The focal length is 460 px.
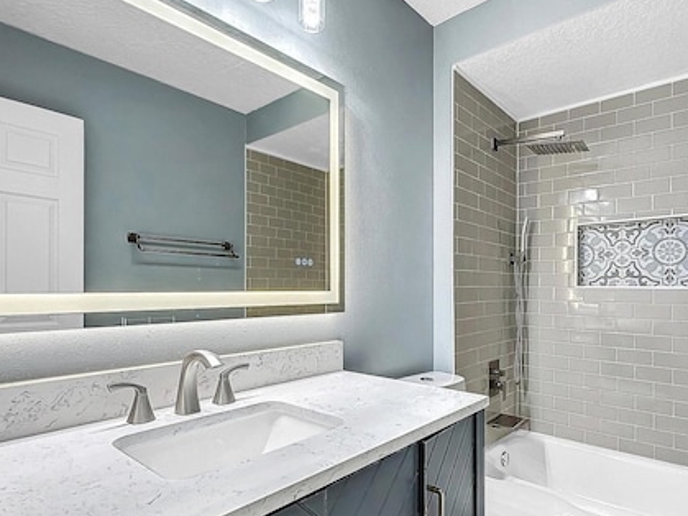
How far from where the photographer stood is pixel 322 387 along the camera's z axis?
1.37 m

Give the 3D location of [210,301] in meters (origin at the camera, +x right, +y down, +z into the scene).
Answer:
(-0.38, 0.13, 1.31)

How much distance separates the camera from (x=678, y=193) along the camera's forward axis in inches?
91.6

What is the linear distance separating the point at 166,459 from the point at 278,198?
865 mm

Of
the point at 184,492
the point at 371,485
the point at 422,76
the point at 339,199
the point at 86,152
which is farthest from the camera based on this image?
the point at 422,76

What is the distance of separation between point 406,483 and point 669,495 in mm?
1933

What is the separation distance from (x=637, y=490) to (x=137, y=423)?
2.41m

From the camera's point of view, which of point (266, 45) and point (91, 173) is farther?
point (266, 45)

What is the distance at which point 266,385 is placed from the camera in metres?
1.38

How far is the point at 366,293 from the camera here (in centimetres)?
181

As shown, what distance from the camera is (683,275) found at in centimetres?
230

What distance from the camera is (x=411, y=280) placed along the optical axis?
2.06m

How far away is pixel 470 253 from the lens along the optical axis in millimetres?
2333

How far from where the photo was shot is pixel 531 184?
9.31 feet

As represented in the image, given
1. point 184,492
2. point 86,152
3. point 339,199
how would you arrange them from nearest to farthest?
1. point 184,492
2. point 86,152
3. point 339,199

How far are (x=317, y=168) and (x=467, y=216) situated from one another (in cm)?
97

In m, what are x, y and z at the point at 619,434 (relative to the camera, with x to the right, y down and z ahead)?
(1.49, 0.96, 2.38)

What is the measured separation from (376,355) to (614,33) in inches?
66.6

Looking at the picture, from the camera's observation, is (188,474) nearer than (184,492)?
No

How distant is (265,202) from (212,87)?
0.36m

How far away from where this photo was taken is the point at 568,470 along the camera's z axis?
2381 mm

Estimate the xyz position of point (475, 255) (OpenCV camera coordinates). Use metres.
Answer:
(0.69, 0.00, 2.38)

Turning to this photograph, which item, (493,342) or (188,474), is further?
(493,342)
